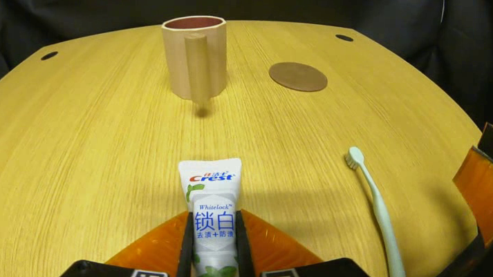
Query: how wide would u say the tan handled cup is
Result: Best guess: 7.1 centimetres.
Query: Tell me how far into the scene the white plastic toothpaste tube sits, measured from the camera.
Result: Roughly 15.9 centimetres from the viewpoint.
